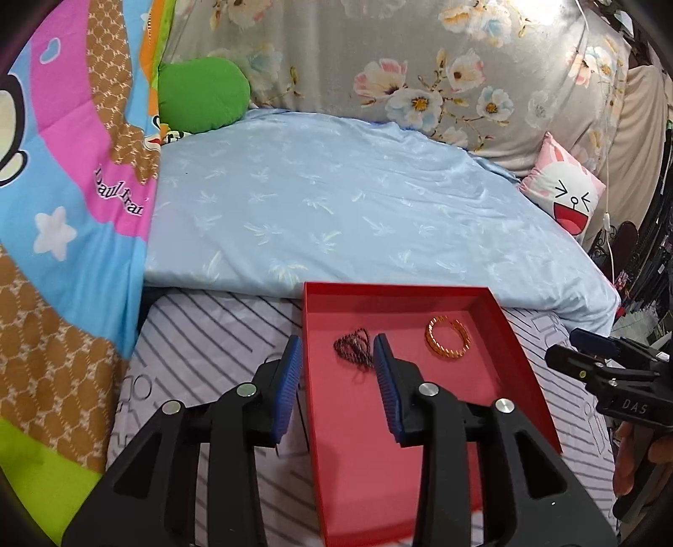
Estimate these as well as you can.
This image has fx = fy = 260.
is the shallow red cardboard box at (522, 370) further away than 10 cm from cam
yes

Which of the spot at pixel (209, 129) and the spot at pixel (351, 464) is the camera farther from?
spot at pixel (209, 129)

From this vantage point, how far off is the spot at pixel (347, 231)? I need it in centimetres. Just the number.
35.4

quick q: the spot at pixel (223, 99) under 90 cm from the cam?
yes

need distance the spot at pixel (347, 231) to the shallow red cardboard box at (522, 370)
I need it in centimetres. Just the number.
29.0

